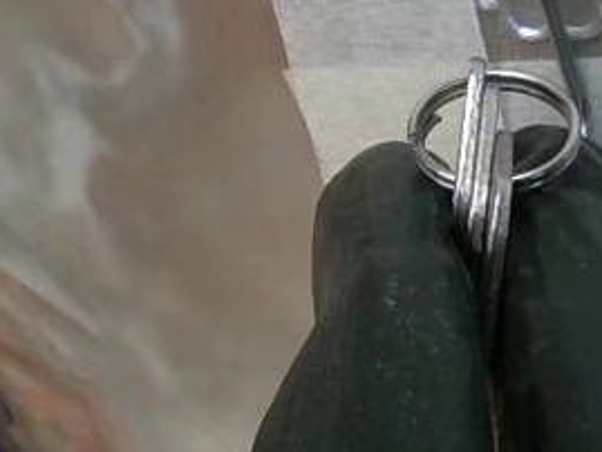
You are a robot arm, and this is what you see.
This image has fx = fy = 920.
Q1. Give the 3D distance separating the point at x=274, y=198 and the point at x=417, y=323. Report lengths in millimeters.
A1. 89 millimeters.

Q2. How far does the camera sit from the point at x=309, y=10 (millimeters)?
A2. 128 millimeters.

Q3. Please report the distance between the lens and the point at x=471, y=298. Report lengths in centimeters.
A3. 8.0 centimeters.

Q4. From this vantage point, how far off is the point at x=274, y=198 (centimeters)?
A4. 15.6 centimeters.

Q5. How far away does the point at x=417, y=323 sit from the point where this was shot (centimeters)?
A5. 6.9 centimeters.

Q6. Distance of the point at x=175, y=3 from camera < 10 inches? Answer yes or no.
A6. Yes.

